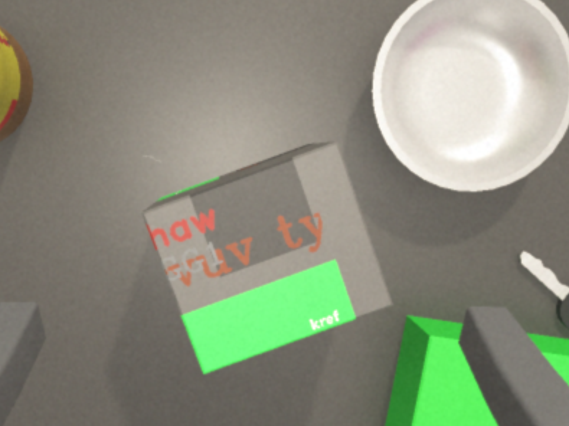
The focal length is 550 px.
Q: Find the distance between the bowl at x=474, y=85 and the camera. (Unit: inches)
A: 9.3 in
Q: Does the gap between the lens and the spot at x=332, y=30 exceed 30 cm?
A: nope
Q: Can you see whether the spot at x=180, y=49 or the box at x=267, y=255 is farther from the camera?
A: the spot at x=180, y=49
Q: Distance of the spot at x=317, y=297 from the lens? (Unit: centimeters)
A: 18.0 cm
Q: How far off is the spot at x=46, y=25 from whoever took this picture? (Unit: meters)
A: 0.218 m
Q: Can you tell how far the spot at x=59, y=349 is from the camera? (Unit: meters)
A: 0.233 m
